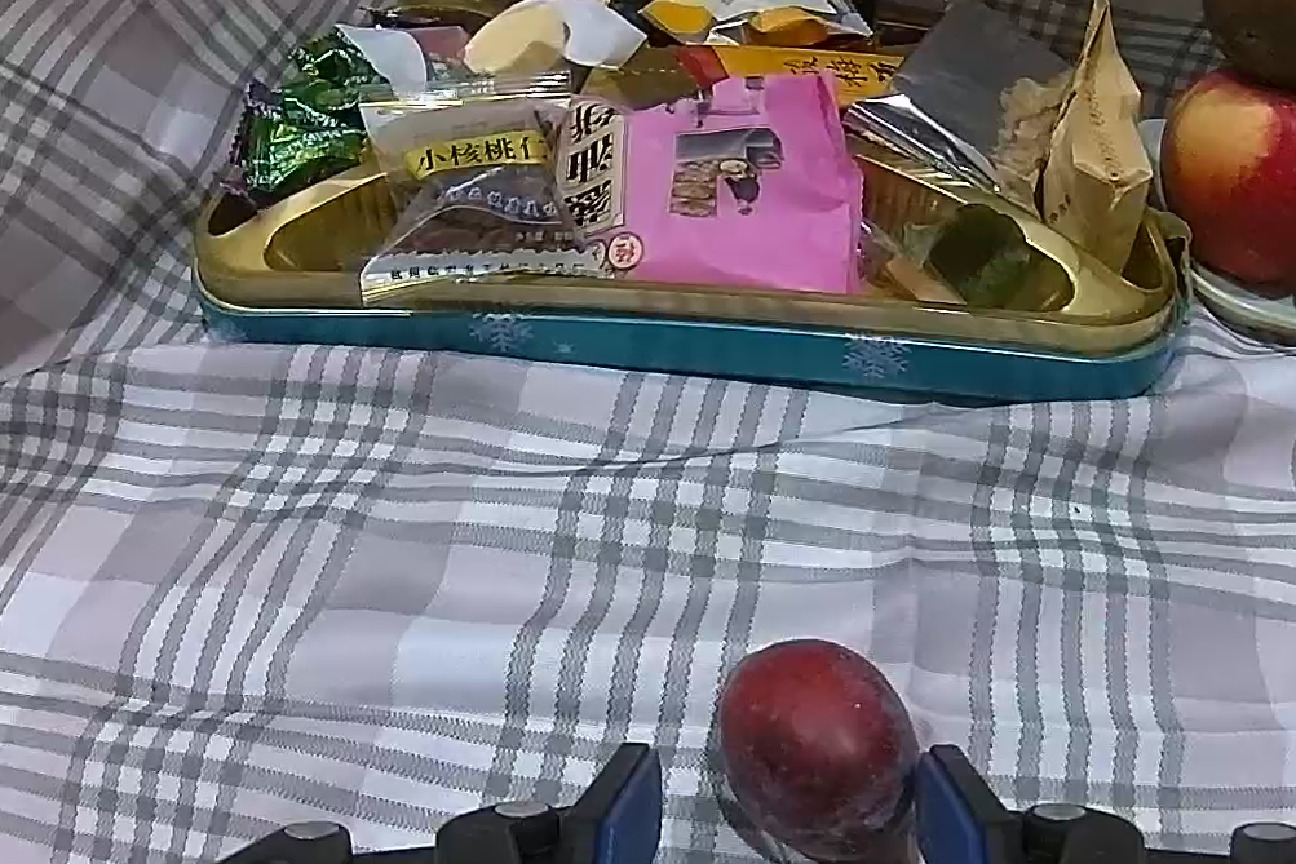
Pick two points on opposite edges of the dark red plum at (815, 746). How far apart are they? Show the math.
Physical size ≈ 4.0 cm
Opposite edges: (798, 856), (832, 642)
Size in the image = √((832 - 798)² + (856 - 642)²) = 217 px
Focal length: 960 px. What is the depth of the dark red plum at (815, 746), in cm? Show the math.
Depth = focal length × physical size / size in the image = 960 × 4.0 / 217 = 17.7 cm
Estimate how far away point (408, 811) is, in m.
0.175
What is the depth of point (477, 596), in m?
0.206
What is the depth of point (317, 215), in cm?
24.7
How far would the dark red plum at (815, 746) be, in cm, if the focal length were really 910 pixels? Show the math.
Depth = focal length × physical size / size in the image = 910 × 4.0 / 217 = 16.8 cm
